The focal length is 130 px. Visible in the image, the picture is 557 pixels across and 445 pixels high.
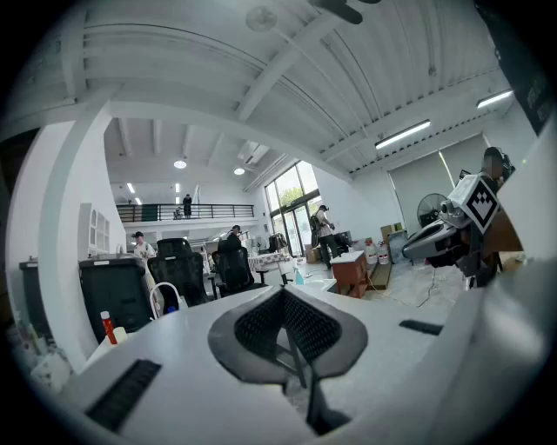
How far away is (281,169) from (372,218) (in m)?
4.585

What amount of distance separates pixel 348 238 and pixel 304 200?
271.3 cm

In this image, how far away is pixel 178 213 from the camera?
5417 millimetres

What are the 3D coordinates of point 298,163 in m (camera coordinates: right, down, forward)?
(0.894, -2.739, 5.893)

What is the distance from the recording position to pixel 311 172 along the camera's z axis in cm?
543.7

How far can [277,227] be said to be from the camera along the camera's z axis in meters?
6.885

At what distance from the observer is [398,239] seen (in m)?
2.747

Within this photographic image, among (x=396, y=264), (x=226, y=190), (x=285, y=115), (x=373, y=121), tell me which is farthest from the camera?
(x=226, y=190)

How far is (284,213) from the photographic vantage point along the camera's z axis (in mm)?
6524

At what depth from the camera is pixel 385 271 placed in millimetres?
2349

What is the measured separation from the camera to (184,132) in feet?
13.773

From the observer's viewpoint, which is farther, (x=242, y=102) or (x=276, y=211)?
(x=276, y=211)

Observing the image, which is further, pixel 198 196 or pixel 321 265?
pixel 198 196

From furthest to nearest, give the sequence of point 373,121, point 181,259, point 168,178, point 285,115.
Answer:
point 168,178 > point 373,121 > point 285,115 > point 181,259

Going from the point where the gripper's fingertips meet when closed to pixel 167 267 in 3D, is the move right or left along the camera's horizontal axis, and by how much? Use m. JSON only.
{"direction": "left", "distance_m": 0.966}

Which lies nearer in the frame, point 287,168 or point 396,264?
point 396,264

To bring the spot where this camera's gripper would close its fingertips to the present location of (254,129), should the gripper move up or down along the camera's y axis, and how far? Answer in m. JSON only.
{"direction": "up", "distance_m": 1.214}

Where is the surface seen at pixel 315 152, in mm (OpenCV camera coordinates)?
(732, -1397, 2428)

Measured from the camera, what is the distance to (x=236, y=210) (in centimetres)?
740.7

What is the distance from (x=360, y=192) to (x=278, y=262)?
3.437 m

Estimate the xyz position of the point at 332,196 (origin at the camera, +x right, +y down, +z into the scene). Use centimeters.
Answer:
(195.7, -90.4, 455.8)

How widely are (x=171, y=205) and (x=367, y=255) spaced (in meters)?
7.822

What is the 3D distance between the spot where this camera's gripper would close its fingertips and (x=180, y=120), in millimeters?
1768

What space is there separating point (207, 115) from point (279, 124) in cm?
105.1

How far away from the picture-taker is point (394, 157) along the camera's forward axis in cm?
288.0

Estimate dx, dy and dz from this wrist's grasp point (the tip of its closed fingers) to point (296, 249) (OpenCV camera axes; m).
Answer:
(0.801, 1.287, 5.978)

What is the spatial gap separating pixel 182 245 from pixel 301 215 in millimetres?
5248
